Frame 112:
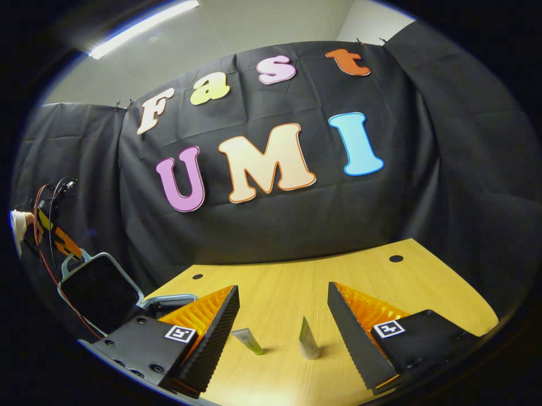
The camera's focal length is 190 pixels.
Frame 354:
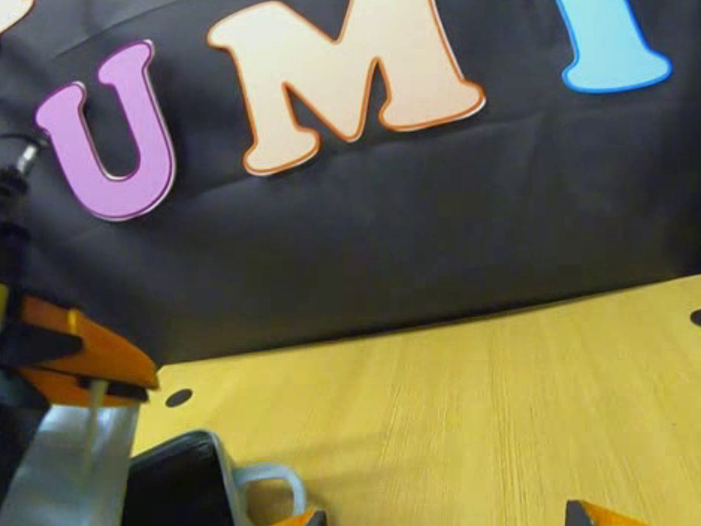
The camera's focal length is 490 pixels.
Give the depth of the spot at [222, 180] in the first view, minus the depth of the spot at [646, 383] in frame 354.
30 cm

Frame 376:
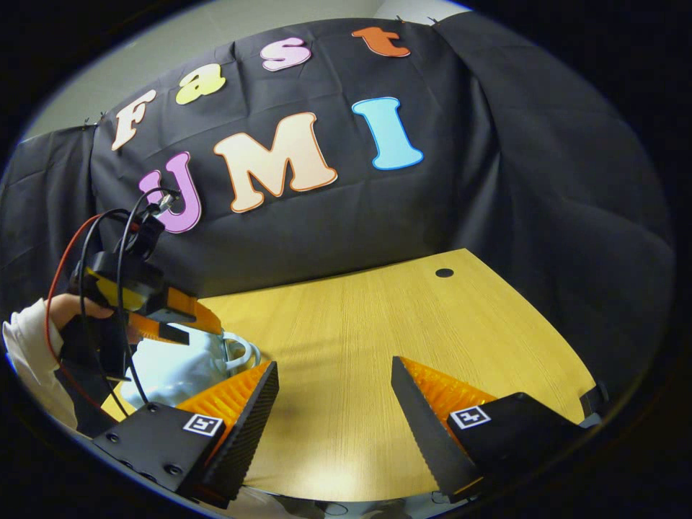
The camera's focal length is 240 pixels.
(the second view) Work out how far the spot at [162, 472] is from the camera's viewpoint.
Approx. 48 cm

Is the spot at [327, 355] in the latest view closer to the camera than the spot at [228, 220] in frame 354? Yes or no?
Yes

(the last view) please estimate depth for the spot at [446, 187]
Approx. 70 cm

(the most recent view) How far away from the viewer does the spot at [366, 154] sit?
Approx. 66 cm

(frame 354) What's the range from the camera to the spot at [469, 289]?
Approx. 73 cm

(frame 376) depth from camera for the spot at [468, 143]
Approx. 64 cm

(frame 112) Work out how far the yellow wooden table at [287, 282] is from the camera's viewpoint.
Approx. 59 cm

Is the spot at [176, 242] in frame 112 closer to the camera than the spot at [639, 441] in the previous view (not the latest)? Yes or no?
No

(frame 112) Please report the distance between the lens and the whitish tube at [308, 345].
Approx. 20 cm

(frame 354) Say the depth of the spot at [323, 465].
Approx. 51 cm

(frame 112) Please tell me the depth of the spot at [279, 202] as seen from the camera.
Approx. 72 cm

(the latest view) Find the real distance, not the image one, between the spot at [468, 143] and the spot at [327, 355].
Approx. 87 cm

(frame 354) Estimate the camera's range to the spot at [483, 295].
Approx. 73 cm

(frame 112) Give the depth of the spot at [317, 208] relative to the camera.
Approx. 70 cm

